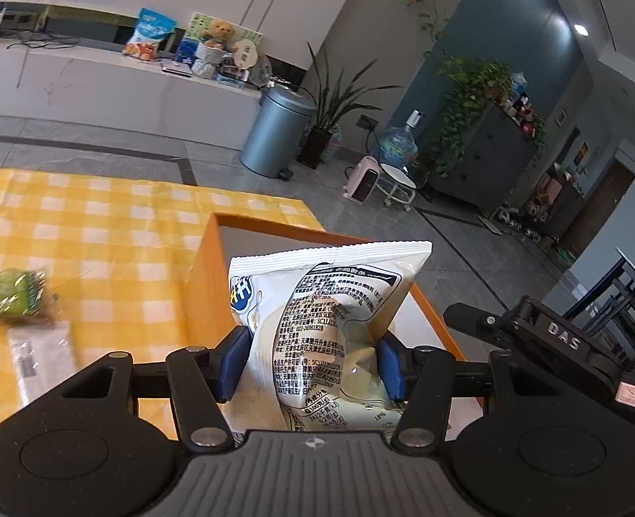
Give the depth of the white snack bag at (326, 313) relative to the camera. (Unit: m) 0.118 meters.
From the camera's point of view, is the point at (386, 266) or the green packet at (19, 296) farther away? The green packet at (19, 296).
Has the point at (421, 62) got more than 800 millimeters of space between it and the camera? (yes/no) Yes.
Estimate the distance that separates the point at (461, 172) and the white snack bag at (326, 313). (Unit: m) 2.692 meters.
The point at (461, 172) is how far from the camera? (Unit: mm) 2482 millimeters.
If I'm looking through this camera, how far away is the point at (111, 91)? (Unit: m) 1.165 meters.
